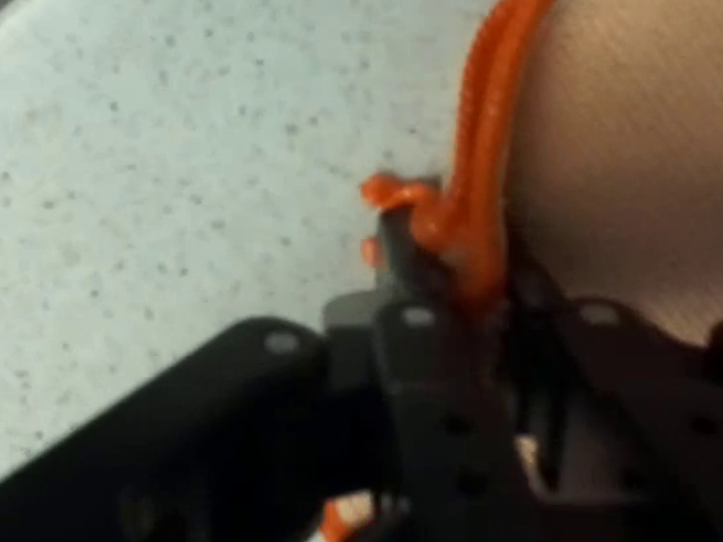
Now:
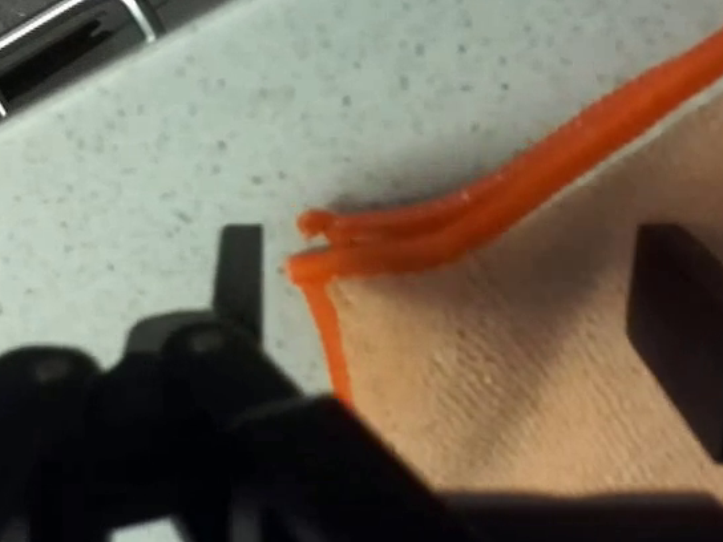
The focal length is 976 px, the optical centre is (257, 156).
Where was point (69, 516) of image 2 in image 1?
on the gripper
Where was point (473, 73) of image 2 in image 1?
[226, 56]
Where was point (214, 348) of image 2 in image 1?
on the gripper
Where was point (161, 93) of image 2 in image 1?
out of view
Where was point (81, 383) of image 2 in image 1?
on the gripper
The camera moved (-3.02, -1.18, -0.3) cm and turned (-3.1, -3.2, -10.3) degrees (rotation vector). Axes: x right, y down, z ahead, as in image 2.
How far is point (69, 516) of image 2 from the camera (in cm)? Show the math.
Match in image 1: it moves with the camera, so can't triangulate
Depth by eye ≈ 11.4 cm
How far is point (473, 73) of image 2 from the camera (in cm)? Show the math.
Match in image 1: (226, 56)
Lens distortion: small
With the camera's turn undone = (226, 56) rotated by (3.1, 3.2, 10.3) degrees = (303, 3)
Disparity in x = 303 − 473 = -170 px
Pixels from centre = 303 − 257 = 46 px
Depth = (focal length × move right − pixels from centre × move ahead) ÷ disparity = (976 × (-3.02) − 46 × (-0.3)) ÷ (-170) = (-2947.52 − (-13.8)) ÷ (-170) = -2933.72 ÷ (-170) = 17.3 cm
